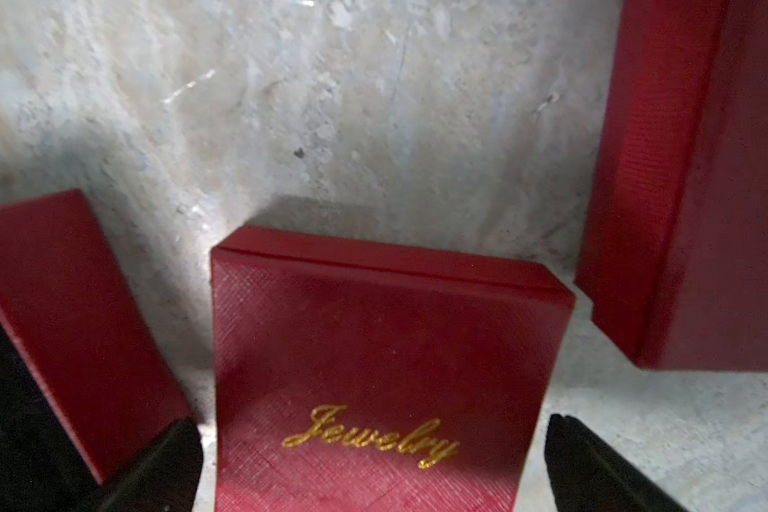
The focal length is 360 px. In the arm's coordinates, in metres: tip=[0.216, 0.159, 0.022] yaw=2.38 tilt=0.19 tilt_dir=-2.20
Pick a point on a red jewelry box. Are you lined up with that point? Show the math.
Red jewelry box: pixel (383, 352)
Where the gripper would land: (368, 440)
Error right in the picture ~ 0.003 m
Error up in the picture ~ 0.025 m
Picture right, in the arm's axes = (cos(yaw), sin(yaw)) = (cos(2.38), sin(2.38)) = (-0.724, 0.690)
Picture up, in the arm's axes = (-sin(yaw), cos(yaw)) = (-0.690, -0.724)
Move = error right * picture right + error up * picture up = 0.003 * (-0.724, 0.690) + 0.025 * (-0.690, -0.724) = (-0.019, -0.016) m
Target = tip + move = (0.216, 0.159) + (-0.019, -0.016) = (0.197, 0.143) m
Distance to move = sqrt((-0.019)**2 + (-0.016)**2) = 0.025 m
Lined up (within 0.02 m)? 0.025 >= 0.02, so no
